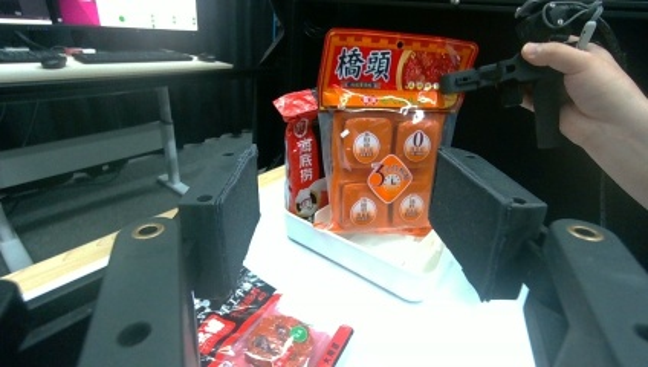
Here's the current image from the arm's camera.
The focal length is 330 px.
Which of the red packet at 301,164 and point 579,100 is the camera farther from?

The red packet at 301,164

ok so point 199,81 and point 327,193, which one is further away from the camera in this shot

Point 199,81

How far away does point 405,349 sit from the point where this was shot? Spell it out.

Thirty-three centimetres

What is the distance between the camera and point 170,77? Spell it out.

One hundred nineteen centimetres

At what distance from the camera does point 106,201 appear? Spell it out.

One hundred seventy-six centimetres

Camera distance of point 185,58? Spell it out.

One hundred fifty centimetres

